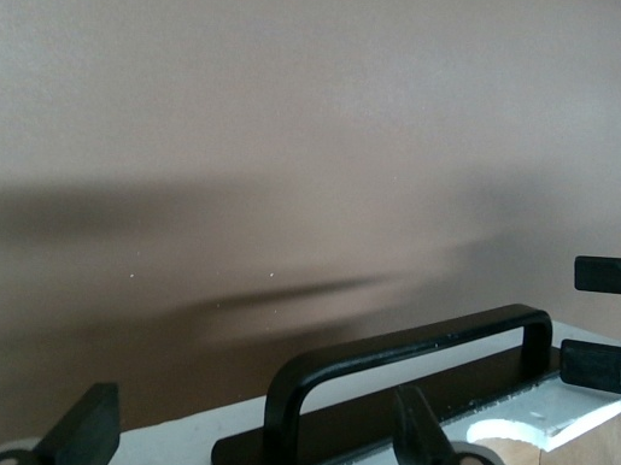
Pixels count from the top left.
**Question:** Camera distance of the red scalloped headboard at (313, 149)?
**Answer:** I don't see a red scalloped headboard.

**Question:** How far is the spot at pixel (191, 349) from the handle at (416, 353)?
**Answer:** The Euclidean distance from the spot at pixel (191, 349) to the handle at (416, 353) measures 16.3 cm.

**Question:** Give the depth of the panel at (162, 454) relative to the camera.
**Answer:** The depth of the panel at (162, 454) is 17.4 cm.

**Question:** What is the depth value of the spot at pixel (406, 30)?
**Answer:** As far as I can tell, the spot at pixel (406, 30) is 36.2 cm from the camera.

